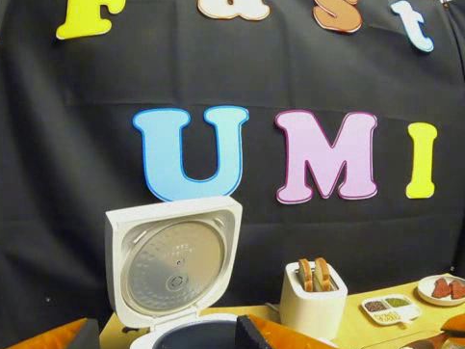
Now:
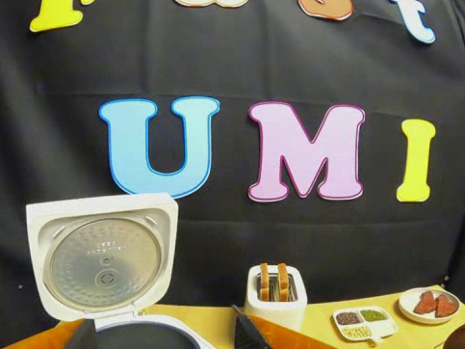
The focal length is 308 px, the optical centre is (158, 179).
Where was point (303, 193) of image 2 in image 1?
[326, 194]
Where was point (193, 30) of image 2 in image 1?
[220, 41]
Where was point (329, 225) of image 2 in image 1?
[349, 223]
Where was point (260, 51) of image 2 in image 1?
[282, 62]
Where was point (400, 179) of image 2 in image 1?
[408, 178]
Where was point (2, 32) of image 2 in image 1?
[25, 39]
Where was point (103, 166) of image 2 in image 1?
[137, 174]
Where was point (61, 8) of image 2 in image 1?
[88, 16]
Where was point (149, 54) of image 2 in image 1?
[179, 64]
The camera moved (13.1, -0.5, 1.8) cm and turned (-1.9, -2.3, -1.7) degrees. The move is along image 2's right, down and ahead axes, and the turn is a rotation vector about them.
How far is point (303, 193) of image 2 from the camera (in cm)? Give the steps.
In image 1: (326, 194)
Lens distortion: too large to triangulate
Depth by eye: about 78.9 cm
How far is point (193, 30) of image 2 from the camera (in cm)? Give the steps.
In image 1: (220, 41)
Lens distortion: too large to triangulate
Depth by eye: about 78.1 cm
